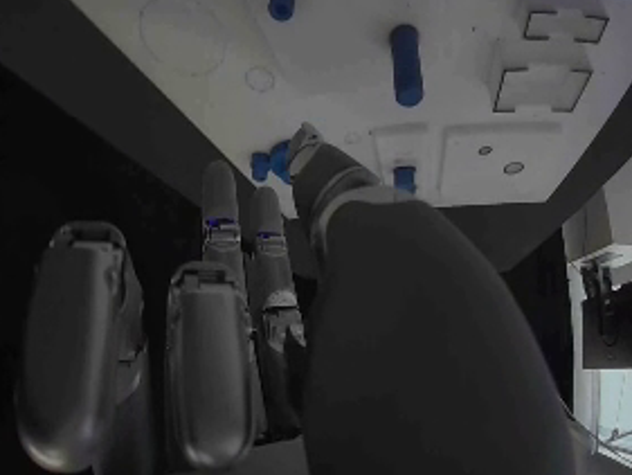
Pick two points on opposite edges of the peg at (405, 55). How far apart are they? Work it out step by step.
Actual span ≈ 4.2 cm
Edge pixels: (402, 25), (410, 106)
Span in the image = √((410 - 402)² + (106 - 25)²) = 81 px
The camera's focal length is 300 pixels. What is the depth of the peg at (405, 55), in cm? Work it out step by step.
Depth = focal length · actual span / span in the image = 300 · 4.2 / 81 = 15.6 cm
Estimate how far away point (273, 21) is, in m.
0.154
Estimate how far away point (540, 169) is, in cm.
27.7
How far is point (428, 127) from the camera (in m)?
0.247
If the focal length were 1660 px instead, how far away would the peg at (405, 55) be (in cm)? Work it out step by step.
Depth = focal length · actual span / span in the image = 1660 · 4.2 / 81 = 86.1 cm
